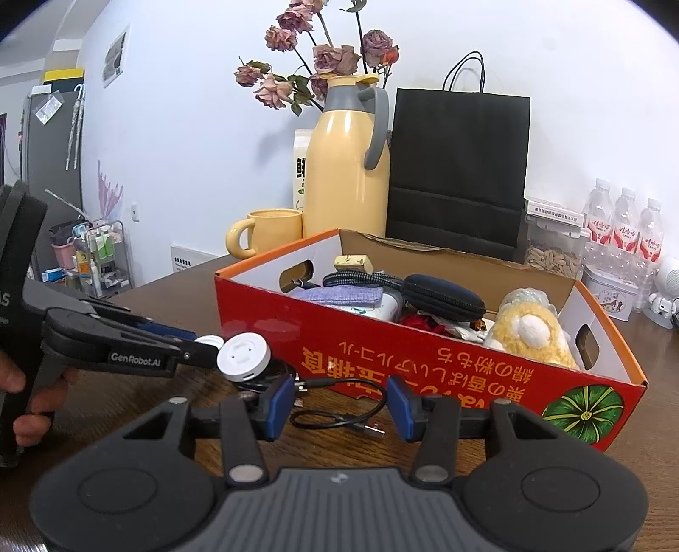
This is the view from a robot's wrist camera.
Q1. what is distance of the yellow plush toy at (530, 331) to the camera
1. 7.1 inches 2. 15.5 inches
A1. 1

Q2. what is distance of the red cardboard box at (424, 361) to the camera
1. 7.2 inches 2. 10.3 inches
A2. 1

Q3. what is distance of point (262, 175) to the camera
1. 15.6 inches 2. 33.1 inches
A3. 2

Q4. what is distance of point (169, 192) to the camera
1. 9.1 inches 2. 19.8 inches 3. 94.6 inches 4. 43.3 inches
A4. 4

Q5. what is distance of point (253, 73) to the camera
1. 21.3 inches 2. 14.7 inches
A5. 1

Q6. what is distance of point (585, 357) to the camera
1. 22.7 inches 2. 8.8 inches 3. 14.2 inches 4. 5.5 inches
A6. 2

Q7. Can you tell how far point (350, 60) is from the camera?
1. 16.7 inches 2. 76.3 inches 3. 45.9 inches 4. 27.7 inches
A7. 1

